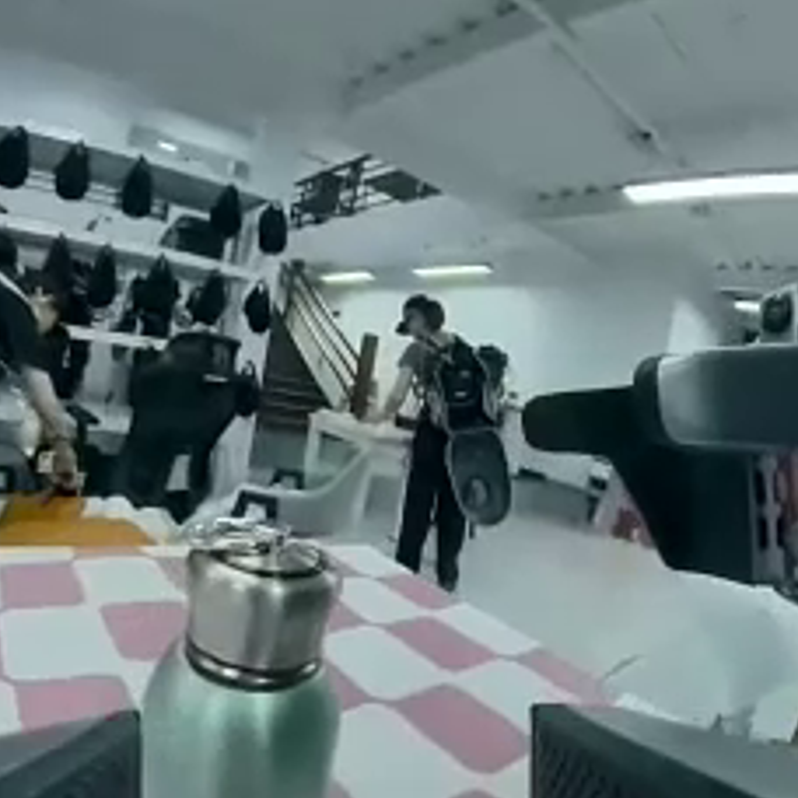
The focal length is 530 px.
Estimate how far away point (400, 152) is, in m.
3.383
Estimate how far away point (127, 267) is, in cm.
234.4
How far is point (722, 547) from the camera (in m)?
0.179
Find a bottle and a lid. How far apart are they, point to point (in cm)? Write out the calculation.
Bottle: at (239, 708), depth ~ 15.8 cm
Lid: at (264, 589), depth ~ 15.5 cm
Offset in the image plane ~ 4.1 cm
Depth offset = 15.8 - 15.5 = 0.3 cm
Total distance = sqrt(offset in the image plane**2 + depth offset**2) = sqrt(4.1**2 + 0.3**2) = 4.1 cm
